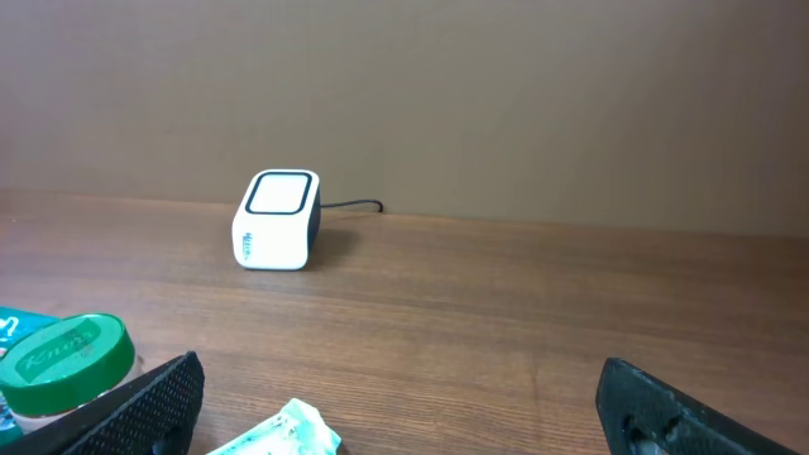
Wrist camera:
Looking at the picture, is the green lid to the right or to the left of the fingertips? -> left
Which sideways move, left or right, lines the gripper up with the white barcode scanner? -> left
Is the white barcode scanner a place that the green lid reaches by moving closer to the camera or farther from the camera? -> farther
To reach the green lid in this image, which way should the white barcode scanner go vertically? -> down
